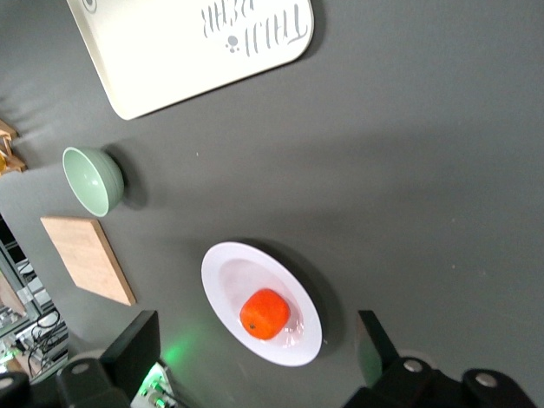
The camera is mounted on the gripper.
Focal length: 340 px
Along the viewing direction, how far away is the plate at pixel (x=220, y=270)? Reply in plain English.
It's roughly 528 mm from the lens.

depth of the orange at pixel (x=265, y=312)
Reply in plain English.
Roughly 473 mm.

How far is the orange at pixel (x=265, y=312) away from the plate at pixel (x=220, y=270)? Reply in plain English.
The distance is about 102 mm.

